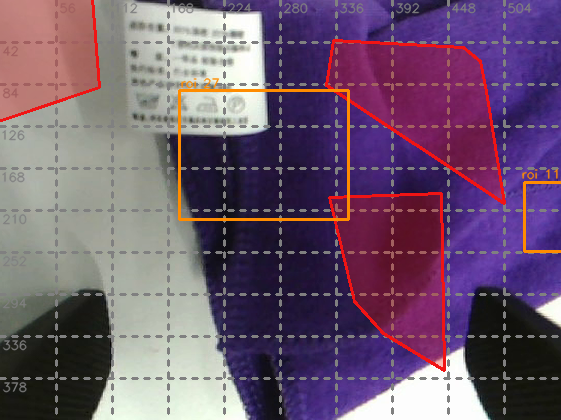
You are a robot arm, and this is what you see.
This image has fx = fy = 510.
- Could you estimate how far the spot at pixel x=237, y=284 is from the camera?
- approx. 0.126 m
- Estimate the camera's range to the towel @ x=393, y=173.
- approx. 0.141 m
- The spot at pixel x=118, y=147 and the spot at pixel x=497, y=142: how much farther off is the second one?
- approx. 0.027 m
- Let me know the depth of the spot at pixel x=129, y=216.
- approx. 0.129 m
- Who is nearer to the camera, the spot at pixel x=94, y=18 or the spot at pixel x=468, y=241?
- the spot at pixel x=94, y=18
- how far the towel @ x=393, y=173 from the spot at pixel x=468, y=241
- approx. 0.049 m
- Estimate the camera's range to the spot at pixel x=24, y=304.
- approx. 0.122 m
